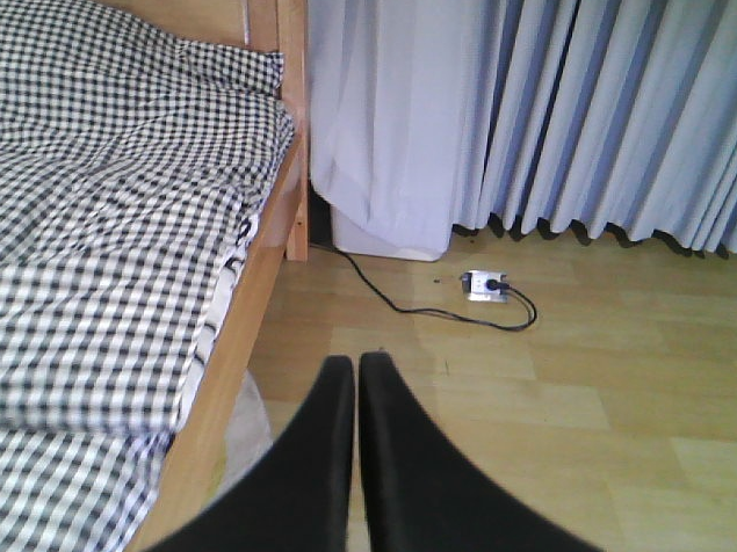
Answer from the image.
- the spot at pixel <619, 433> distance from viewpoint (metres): 1.27
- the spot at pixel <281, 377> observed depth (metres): 1.33
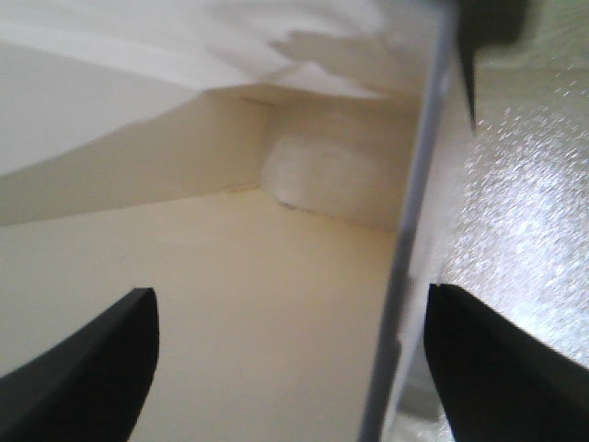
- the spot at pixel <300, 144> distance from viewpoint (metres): 0.57
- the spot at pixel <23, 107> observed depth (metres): 0.31
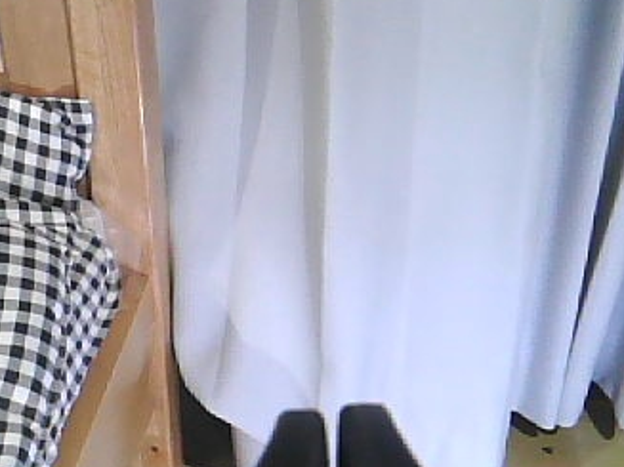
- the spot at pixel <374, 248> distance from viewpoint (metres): 1.02
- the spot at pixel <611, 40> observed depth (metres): 1.01
